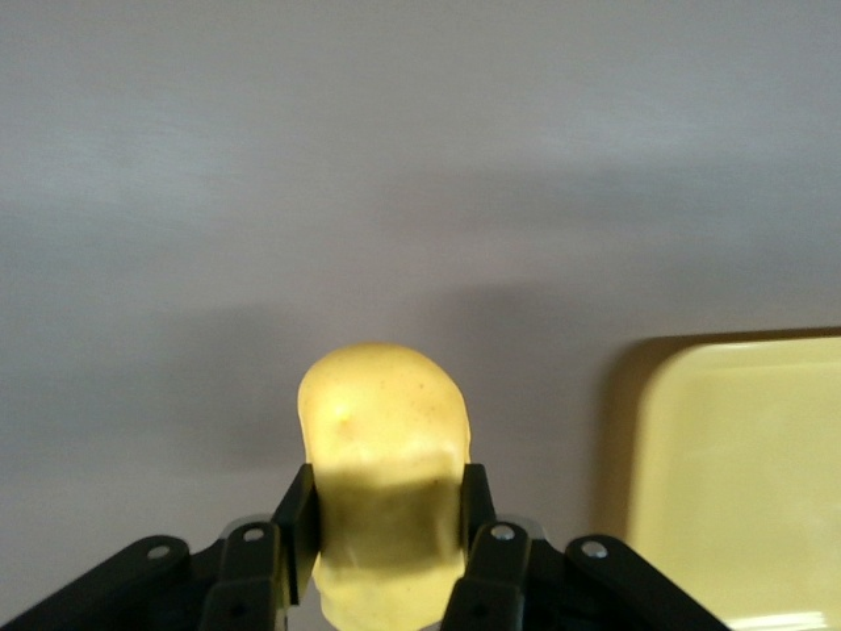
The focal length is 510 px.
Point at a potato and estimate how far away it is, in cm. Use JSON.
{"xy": [384, 414], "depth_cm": 14.2}
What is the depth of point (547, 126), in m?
0.26
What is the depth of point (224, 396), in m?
0.28
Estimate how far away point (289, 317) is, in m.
0.27
